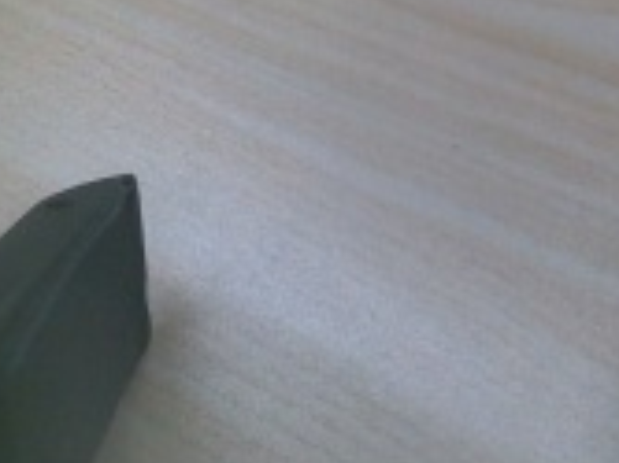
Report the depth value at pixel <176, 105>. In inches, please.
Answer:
4.8 inches
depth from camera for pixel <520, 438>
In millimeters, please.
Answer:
98 millimeters
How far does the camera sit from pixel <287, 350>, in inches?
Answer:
4.1 inches
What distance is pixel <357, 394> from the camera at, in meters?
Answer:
0.102 meters
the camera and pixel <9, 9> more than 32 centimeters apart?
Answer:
no
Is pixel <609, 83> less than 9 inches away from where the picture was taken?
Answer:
yes
